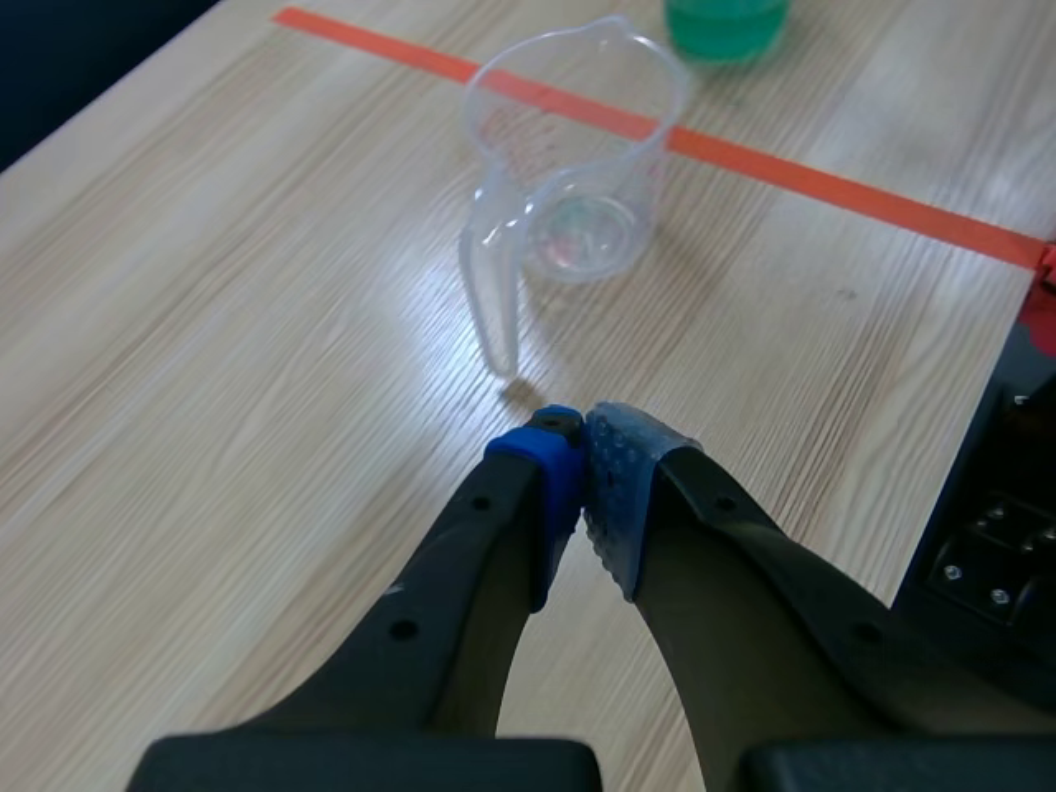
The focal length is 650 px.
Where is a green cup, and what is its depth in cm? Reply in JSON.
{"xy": [710, 28], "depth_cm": 37.8}
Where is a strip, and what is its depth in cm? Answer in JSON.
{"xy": [992, 240], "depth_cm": 30.9}
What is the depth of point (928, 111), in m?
0.352
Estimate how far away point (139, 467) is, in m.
0.316
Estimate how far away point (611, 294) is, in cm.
32.4
